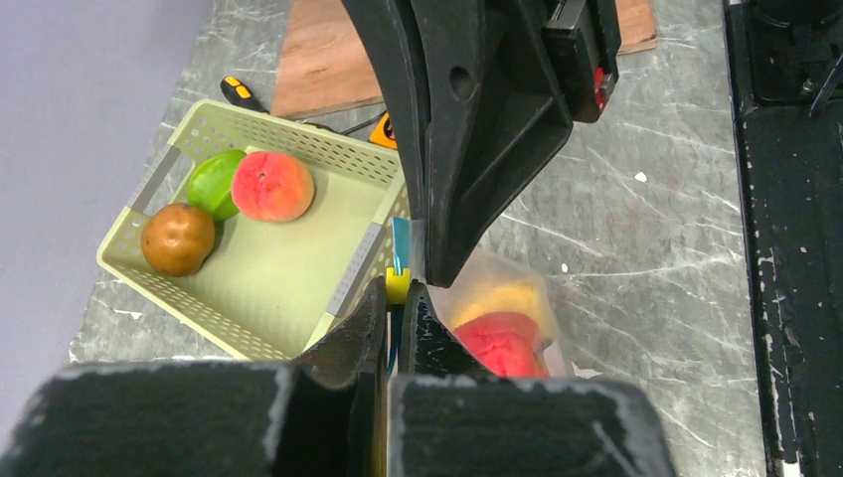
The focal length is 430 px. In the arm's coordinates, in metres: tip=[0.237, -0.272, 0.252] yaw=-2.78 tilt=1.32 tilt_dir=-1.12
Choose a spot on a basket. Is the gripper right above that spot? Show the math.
Basket: pixel (276, 287)
Going straight down, the gripper lands at: (509, 373)
Offset right in the picture ≈ -0.235 m
Offset up in the picture ≈ 0.094 m
Picture right, in the arm's axes = (cos(yaw), sin(yaw)) = (cos(-2.78), sin(-2.78)) = (-0.935, -0.354)
Picture up, in the arm's axes = (-sin(yaw), cos(yaw)) = (0.354, -0.935)
Move = offset right × picture right + offset up × picture up = -0.235 × (-0.935, -0.354) + 0.094 × (0.354, -0.935) = (0.253, -0.005) m
Target = tip + move = (0.237, -0.272) + (0.253, -0.005) = (0.490, -0.277) m
Distance to move = √(0.253² + (-0.005)²) = 0.253 m
Lined up (within 0.02 m)? 0.253 ≥ 0.02, so no
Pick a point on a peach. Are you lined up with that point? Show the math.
Peach: pixel (273, 179)
Going straight down, the gripper lands at: (509, 373)
Offset right in the picture ≈ -0.204 m
Offset up in the picture ≈ 0.182 m
Picture right, in the arm's axes = (cos(yaw), sin(yaw)) = (cos(-2.78), sin(-2.78)) = (-0.935, -0.354)
Picture up, in the arm's axes = (-sin(yaw), cos(yaw)) = (0.354, -0.935)
Move = offset right × picture right + offset up × picture up = -0.204 × (-0.935, -0.354) + 0.182 × (0.354, -0.935) = (0.255, -0.098) m
Target = tip + move = (0.237, -0.272) + (0.255, -0.098) = (0.492, -0.370) m
Distance to move = √(0.255² + (-0.098)²) = 0.273 m
Lined up (within 0.02 m)? 0.273 ≥ 0.02, so no
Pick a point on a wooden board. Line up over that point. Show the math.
Wooden board: pixel (326, 83)
Going straight down, the gripper lands at: (509, 373)
Offset right in the picture ≈ -0.190 m
Offset up in the picture ≈ 0.345 m
Picture right, in the arm's axes = (cos(yaw), sin(yaw)) = (cos(-2.78), sin(-2.78)) = (-0.935, -0.354)
Picture up, in the arm's axes = (-sin(yaw), cos(yaw)) = (0.354, -0.935)
Move = offset right × picture right + offset up × picture up = -0.190 × (-0.935, -0.354) + 0.345 × (0.354, -0.935) = (0.300, -0.255) m
Target = tip + move = (0.237, -0.272) + (0.300, -0.255) = (0.537, -0.527) m
Distance to move = √(0.300² + (-0.255)²) = 0.394 m
Lined up already (within 0.02 m)? 0.394 ≥ 0.02, so no
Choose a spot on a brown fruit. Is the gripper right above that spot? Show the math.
Brown fruit: pixel (180, 233)
Going straight down, the gripper lands at: (509, 373)
Offset right in the picture ≈ -0.316 m
Offset up in the picture ≈ 0.142 m
Picture right, in the arm's axes = (cos(yaw), sin(yaw)) = (cos(-2.78), sin(-2.78)) = (-0.935, -0.354)
Picture up, in the arm's axes = (-sin(yaw), cos(yaw)) = (0.354, -0.935)
Move = offset right × picture right + offset up × picture up = -0.316 × (-0.935, -0.354) + 0.142 × (0.354, -0.935) = (0.346, -0.021) m
Target = tip + move = (0.237, -0.272) + (0.346, -0.021) = (0.583, -0.293) m
Distance to move = √(0.346² + (-0.021)²) = 0.347 m
Lined up (within 0.02 m)? 0.347 ≥ 0.02, so no
